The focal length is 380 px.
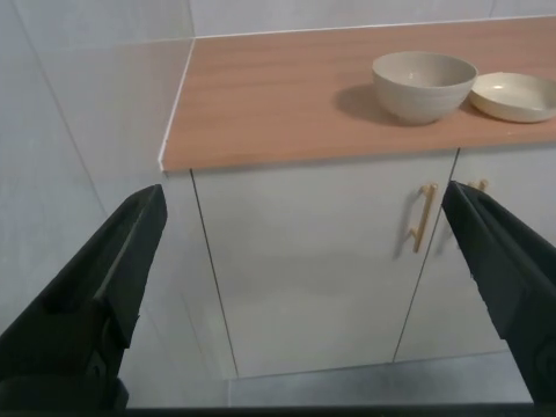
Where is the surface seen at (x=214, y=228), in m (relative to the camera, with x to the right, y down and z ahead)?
(-0.093, 0.030, 0.553)

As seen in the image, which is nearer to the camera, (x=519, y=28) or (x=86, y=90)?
(x=86, y=90)

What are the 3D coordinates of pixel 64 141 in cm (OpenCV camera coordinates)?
(-13.1, -4.1, 23.0)

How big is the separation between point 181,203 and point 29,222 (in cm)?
32.4

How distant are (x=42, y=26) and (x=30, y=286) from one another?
147mm

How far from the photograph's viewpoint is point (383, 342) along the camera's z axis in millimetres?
879

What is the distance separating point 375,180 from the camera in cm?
53.0

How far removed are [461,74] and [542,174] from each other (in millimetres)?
198

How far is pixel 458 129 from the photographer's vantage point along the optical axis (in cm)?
51.3

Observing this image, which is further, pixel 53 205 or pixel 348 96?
pixel 348 96

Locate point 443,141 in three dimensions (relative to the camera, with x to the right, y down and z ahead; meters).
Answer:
(0.214, -0.087, 0.489)

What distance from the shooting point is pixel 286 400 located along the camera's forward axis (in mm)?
977

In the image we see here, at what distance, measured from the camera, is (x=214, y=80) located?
0.684 m

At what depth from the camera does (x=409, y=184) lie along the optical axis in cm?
54.5

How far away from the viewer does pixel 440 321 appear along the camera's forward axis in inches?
32.90

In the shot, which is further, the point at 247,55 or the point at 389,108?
the point at 247,55

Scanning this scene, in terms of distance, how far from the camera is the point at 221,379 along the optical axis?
0.879 meters

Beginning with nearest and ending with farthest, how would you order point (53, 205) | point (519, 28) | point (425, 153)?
1. point (53, 205)
2. point (425, 153)
3. point (519, 28)

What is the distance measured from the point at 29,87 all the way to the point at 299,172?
34.4cm

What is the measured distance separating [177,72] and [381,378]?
90.5 cm

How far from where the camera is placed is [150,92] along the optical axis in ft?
1.464

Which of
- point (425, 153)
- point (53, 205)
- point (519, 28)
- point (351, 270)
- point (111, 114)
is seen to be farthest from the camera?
point (519, 28)

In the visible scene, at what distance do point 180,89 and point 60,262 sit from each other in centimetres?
49.3
